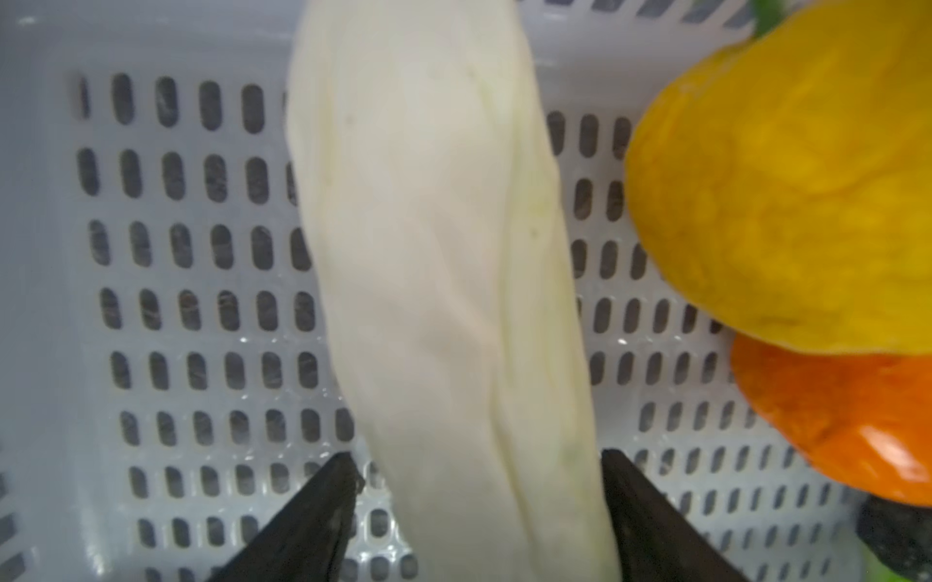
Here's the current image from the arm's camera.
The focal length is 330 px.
1. Could you estimate how far the food at x=849, y=407 is from the fingertips of the gripper? No need to be exact.
9 cm
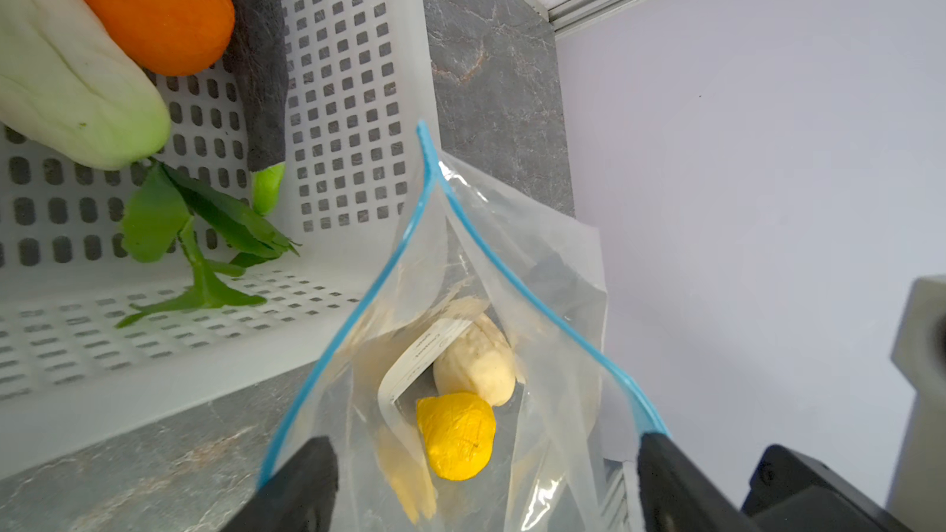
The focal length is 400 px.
2. Could you estimate how far the white-green cabbage is from the fingertips of the gripper? No need to be exact.
20 cm
